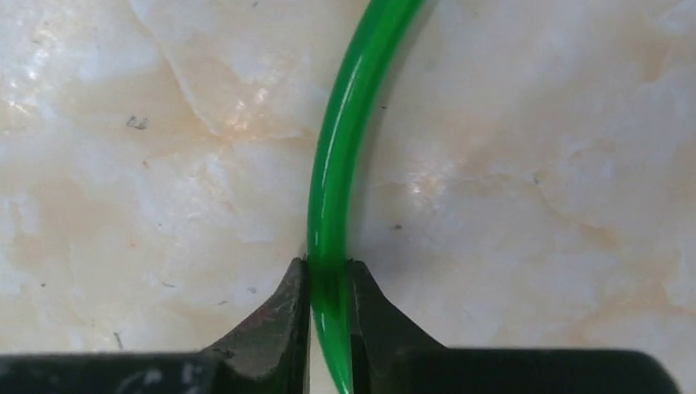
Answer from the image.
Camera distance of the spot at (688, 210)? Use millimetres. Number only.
144
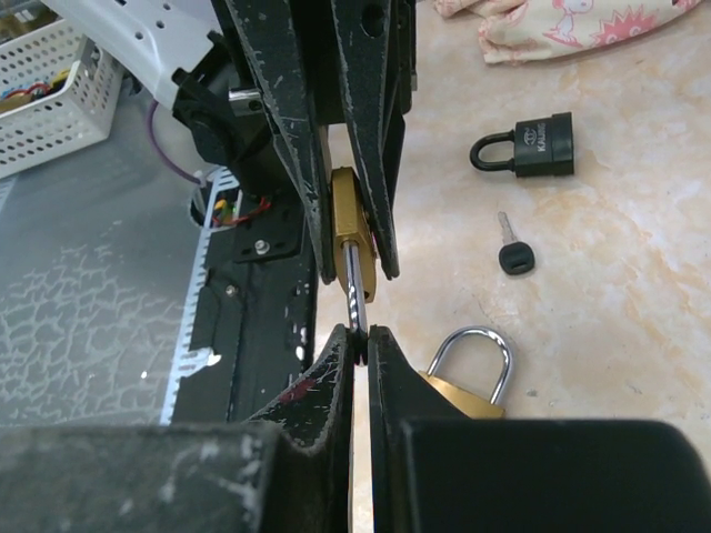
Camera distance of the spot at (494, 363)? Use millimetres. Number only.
341
